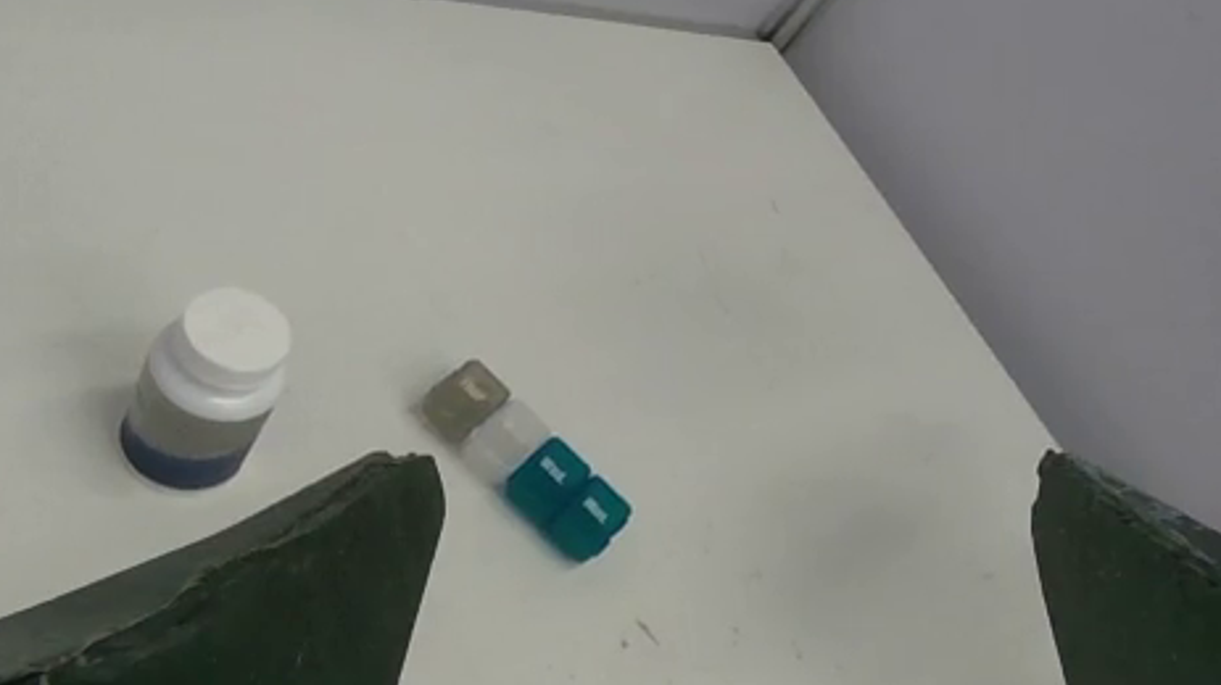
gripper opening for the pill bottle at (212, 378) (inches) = 1.8
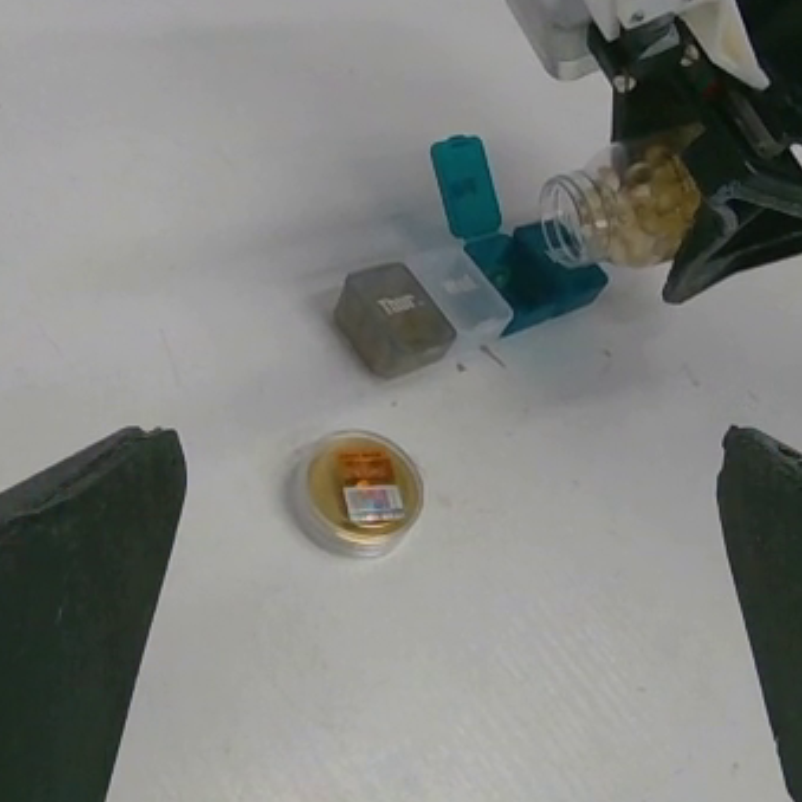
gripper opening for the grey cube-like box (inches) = 1.3
